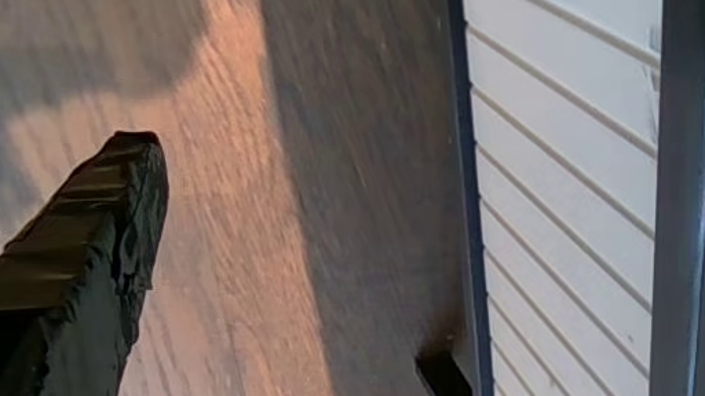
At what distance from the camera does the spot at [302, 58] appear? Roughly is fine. Approximately 39 cm.
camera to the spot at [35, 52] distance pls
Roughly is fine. Approximately 36 cm.
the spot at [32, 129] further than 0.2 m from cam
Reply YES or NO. YES.
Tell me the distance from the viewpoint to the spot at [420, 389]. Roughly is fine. Approximately 49 cm.
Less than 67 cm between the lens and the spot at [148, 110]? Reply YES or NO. YES.
